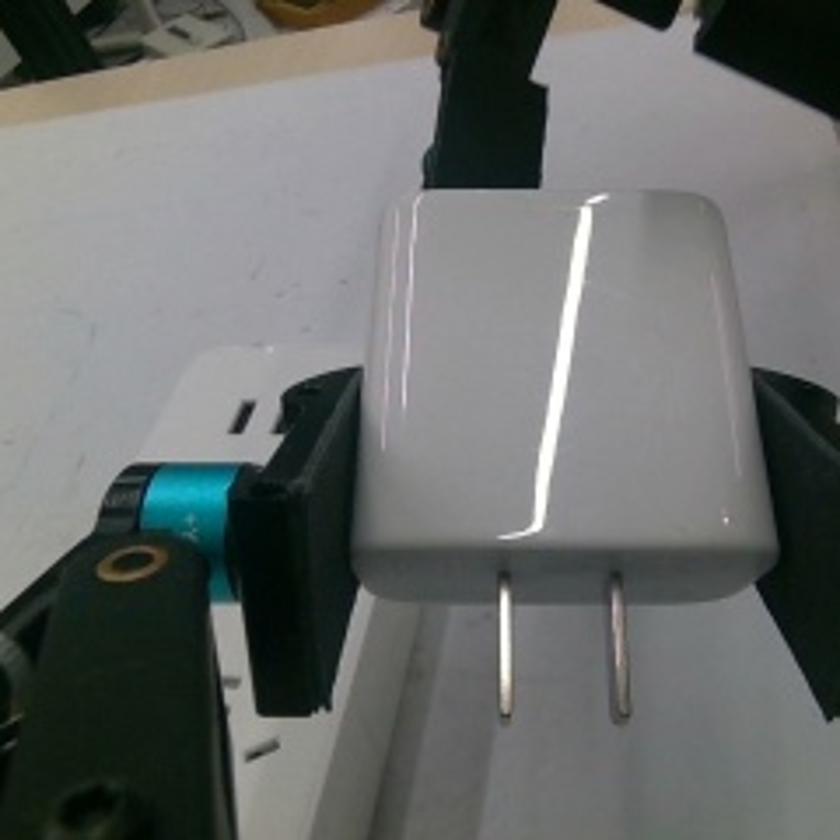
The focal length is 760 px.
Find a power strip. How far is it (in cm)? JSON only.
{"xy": [309, 761], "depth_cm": 15.3}
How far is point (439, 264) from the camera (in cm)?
10.3
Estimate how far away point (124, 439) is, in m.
0.273
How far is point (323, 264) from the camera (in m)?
0.319
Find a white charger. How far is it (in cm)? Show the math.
Location: (561, 470)
Edges: (362, 428), (757, 428)
Size in pixels = 757 - 362 = 395 px
Real size: about 4.9 cm
Distance from the camera = focal length * real size / size in pixels = 760 * 4.9 / 395 = 9.4 cm
